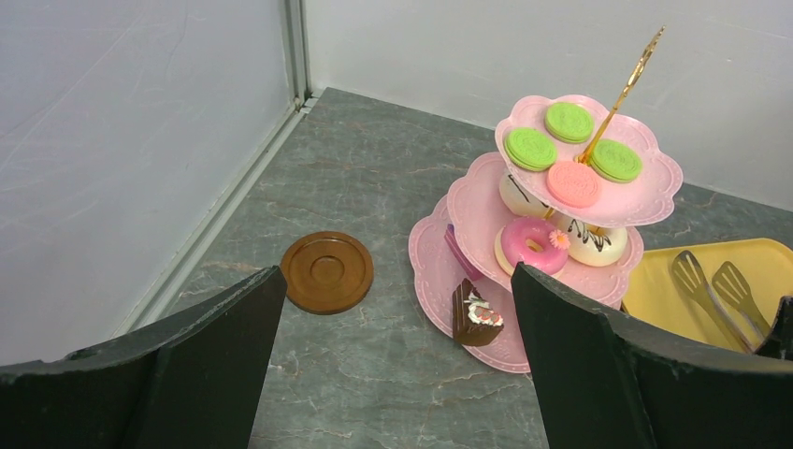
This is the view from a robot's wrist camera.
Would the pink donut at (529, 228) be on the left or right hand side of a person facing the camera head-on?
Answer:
left
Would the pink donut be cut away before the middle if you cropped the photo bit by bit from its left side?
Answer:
no
